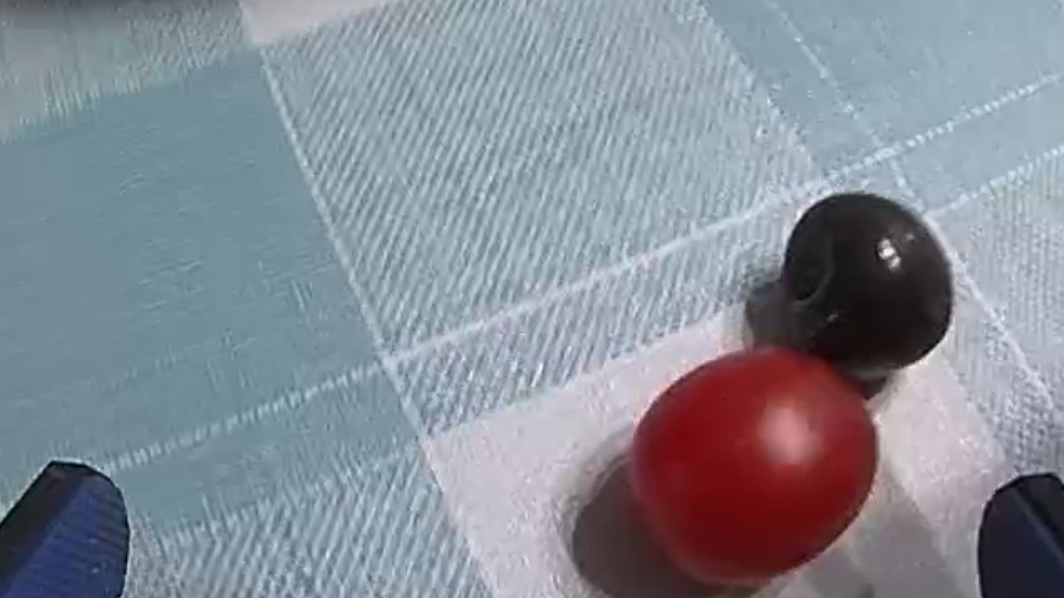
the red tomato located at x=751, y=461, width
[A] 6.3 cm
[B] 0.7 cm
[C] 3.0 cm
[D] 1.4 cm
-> [C]
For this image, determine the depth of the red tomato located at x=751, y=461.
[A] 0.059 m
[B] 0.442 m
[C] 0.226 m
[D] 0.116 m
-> [D]
